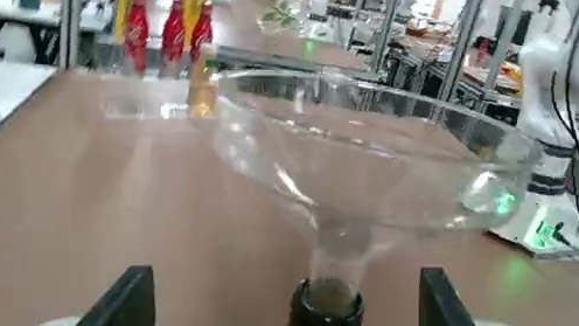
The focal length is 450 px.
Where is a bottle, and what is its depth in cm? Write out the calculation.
Pixel: (173, 35)
Edges: (171, 77), (175, 0)
Size in pixels = √((175 - 171)² + (77 - 0)²) = 77 px
Real size ≈ 18.8 cm
Depth = focal length × real size / size in pixels = 450 × 18.8 / 77 = 109.9 cm
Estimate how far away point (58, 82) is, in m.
1.178
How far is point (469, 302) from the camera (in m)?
0.678
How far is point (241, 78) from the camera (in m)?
0.186
